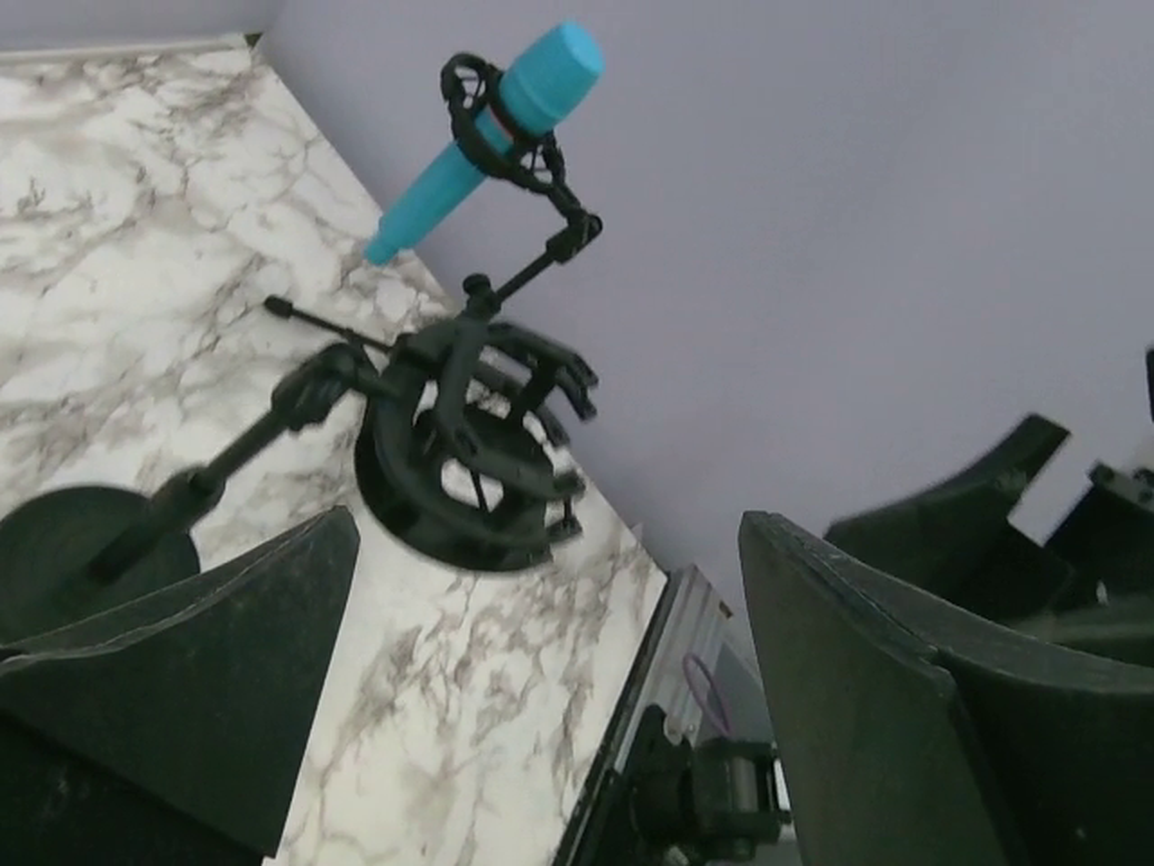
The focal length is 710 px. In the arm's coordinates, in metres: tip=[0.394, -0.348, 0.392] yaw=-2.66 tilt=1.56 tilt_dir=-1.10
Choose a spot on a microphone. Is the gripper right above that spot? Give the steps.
Microphone: pixel (554, 73)
Spot straight below the gripper: (46, 803)
Offset right in the picture ≈ 0.034 m
Offset up in the picture ≈ 0.346 m
Picture right, in the arm's axes = (cos(yaw), sin(yaw)) = (cos(-2.66), sin(-2.66)) = (-0.886, -0.463)
Picture up, in the arm's axes = (-sin(yaw), cos(yaw)) = (0.463, -0.886)
Move = offset right × picture right + offset up × picture up = 0.034 × (-0.886, -0.463) + 0.346 × (0.463, -0.886) = (0.130, -0.322) m
Goal = tip + move = (0.394, -0.348) + (0.130, -0.322) = (0.524, -0.670) m
Length of the move = √(0.130² + (-0.322)²) = 0.347 m
Lined up (within 0.02 m)? 0.347 ≥ 0.02, so no
